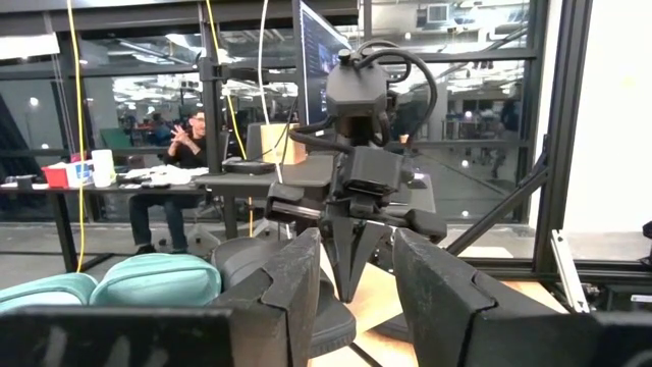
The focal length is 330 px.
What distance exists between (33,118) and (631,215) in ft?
19.172

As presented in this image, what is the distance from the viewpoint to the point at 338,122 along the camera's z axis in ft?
1.131

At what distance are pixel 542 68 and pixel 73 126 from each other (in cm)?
473.1

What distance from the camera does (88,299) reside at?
267mm

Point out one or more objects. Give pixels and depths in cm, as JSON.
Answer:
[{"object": "desk", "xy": [245, 185], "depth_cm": 108.3}]

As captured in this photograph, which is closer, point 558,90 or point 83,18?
point 558,90

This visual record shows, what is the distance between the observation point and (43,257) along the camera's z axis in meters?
2.858

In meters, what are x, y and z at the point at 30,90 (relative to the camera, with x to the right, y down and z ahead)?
(-3.191, -1.030, 3.484)

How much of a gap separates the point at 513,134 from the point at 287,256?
379.5 centimetres

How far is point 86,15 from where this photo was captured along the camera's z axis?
10.649 ft

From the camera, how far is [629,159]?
260.5 cm

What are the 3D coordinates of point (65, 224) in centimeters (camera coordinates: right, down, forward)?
(-200.0, 28.8, 247.7)

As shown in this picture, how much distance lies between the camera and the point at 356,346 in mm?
490

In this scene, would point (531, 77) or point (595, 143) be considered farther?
point (531, 77)

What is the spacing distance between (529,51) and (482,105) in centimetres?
62.8

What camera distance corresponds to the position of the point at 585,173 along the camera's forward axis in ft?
8.877

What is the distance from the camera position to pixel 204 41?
126.17 inches

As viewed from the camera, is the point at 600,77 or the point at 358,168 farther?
the point at 600,77
